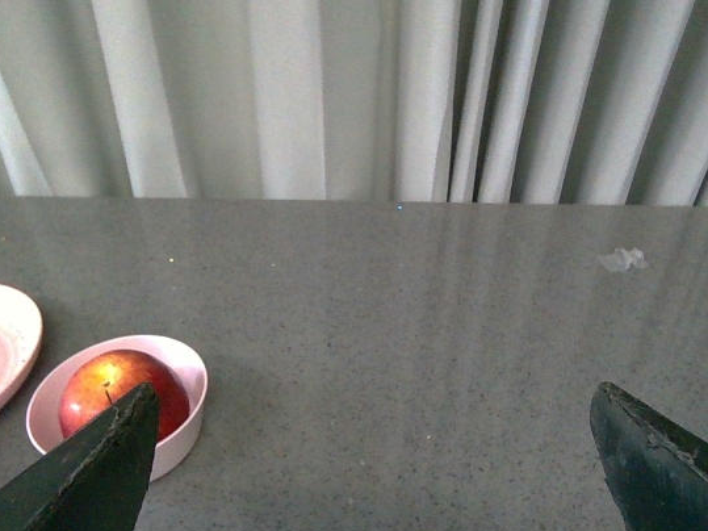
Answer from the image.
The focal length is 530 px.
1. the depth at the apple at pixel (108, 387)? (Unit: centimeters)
Somewhere near 31.1 cm.
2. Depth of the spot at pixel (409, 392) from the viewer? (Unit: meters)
Roughly 0.414 m from the viewpoint.
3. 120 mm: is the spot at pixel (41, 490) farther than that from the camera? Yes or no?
no
